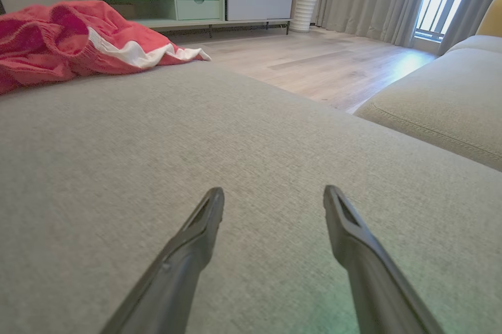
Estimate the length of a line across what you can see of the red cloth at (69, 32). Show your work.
Physical span ≈ 8.9 cm
Edges: (64, 2), (78, 74)
Apparent span = √((78 - 64)² + (74 - 2)²) = 73 px
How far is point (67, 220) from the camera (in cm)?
12.8
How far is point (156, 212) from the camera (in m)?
0.135
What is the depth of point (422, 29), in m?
2.945
